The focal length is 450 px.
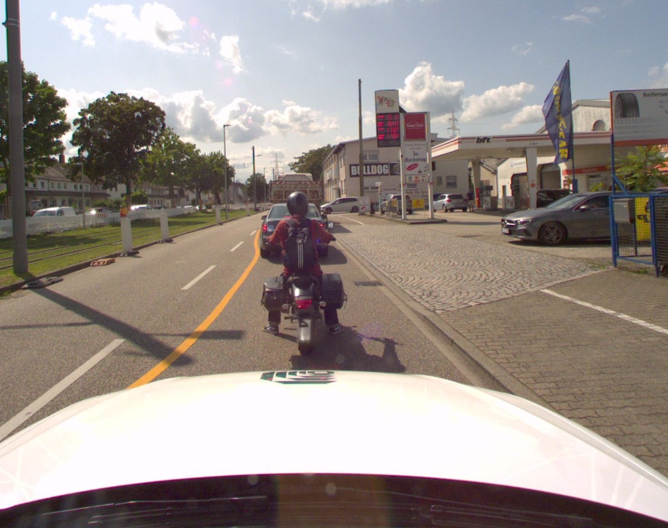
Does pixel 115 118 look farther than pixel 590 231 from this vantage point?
Yes

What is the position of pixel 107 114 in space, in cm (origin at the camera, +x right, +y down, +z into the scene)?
(-1945, -1253, 3559)

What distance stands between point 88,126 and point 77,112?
4.92ft

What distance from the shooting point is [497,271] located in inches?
346

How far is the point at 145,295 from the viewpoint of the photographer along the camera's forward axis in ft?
24.4

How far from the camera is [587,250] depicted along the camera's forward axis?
37.7 feet

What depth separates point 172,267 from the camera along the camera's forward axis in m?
10.9

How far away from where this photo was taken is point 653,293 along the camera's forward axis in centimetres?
657

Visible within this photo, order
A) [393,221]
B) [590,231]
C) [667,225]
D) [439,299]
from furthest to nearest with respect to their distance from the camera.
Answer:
[393,221]
[590,231]
[667,225]
[439,299]

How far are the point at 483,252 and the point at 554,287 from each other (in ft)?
14.1

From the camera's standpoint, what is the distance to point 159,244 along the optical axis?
17.3 meters

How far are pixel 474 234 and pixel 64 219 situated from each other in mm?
25123

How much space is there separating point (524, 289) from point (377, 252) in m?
5.78

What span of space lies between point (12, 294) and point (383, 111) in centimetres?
2088

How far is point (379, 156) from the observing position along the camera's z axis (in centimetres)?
4926

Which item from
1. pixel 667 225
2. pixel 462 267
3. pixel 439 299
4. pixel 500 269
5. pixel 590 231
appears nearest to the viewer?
pixel 439 299

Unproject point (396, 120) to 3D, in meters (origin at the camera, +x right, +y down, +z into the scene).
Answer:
(3.45, -7.98, 25.02)

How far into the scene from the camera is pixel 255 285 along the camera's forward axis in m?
8.32

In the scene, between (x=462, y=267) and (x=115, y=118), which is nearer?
(x=462, y=267)

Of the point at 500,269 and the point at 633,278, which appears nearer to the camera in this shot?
the point at 633,278

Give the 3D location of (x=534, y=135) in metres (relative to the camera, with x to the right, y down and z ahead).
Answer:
(12.39, -8.01, 28.76)

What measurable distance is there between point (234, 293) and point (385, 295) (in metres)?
2.48

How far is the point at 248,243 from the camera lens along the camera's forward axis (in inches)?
636
